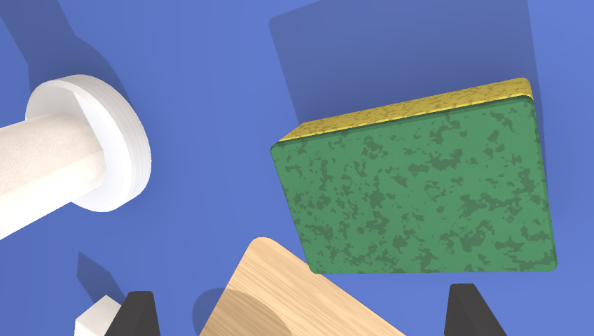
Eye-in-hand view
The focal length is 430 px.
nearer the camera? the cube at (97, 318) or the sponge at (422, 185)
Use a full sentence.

Comparing the cube at (97, 318) and the sponge at (422, 185), the smaller distance from the camera belongs to the sponge.

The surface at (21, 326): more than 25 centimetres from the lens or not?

Yes

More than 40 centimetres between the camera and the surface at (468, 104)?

No

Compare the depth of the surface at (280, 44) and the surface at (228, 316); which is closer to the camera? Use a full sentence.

Of the surface at (228, 316) and the surface at (280, 44), the one nearer the lens is the surface at (280, 44).

